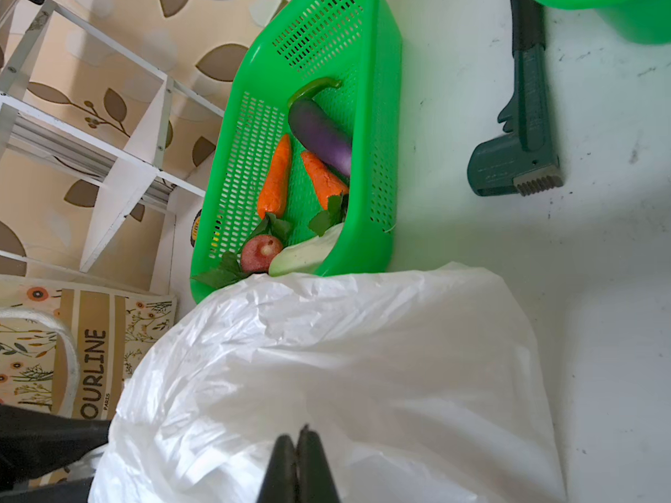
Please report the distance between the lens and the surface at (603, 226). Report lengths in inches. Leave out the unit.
10.0
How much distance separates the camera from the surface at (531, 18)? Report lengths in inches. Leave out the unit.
12.7
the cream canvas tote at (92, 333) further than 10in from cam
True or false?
true
